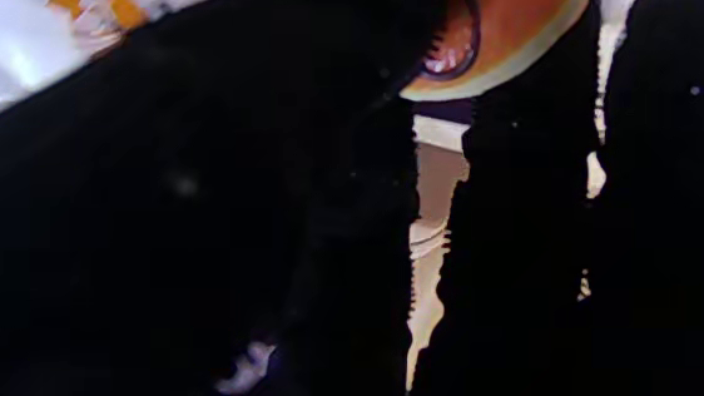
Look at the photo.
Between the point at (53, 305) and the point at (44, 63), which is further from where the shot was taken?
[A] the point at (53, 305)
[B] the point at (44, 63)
B
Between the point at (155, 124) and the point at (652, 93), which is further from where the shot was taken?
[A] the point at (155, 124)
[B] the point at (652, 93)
B
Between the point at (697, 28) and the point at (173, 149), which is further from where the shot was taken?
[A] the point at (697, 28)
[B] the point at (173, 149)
A
